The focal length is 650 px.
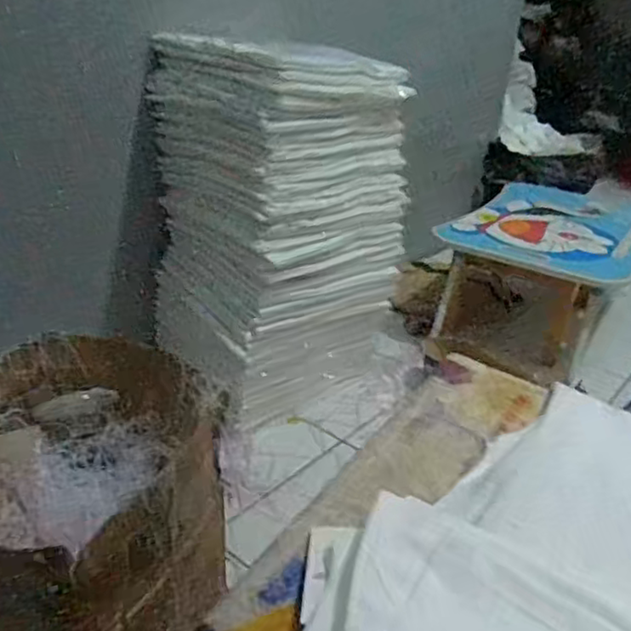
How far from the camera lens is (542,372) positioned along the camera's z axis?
1.390m

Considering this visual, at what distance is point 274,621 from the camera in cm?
41.2

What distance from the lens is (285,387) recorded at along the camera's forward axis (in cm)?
114.4

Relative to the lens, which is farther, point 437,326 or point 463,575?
point 437,326

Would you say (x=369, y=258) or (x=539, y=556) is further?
(x=369, y=258)

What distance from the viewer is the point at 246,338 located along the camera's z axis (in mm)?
1005

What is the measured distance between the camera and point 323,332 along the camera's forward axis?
115.9 centimetres

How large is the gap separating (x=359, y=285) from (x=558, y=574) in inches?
31.20

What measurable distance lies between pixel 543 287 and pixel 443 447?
34.54 inches

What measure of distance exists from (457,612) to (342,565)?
7.5 centimetres

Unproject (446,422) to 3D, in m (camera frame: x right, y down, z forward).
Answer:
(0.114, 0.092, 0.559)

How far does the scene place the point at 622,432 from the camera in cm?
51.8

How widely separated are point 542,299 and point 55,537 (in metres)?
1.045

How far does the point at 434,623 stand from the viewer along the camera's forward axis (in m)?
0.378

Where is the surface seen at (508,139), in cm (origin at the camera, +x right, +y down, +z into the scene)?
(72.4, -66.3, 242.7)

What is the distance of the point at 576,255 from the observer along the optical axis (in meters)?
1.315

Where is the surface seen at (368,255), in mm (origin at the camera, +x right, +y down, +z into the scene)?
(95, -107, 1156)

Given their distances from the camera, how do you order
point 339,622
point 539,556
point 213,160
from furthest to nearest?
1. point 213,160
2. point 539,556
3. point 339,622

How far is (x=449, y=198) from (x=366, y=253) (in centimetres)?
104.9

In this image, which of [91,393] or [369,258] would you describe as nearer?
[91,393]

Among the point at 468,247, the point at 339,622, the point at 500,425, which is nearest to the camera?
the point at 339,622

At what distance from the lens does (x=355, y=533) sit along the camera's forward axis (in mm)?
435

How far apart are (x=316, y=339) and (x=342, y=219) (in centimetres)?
22.1
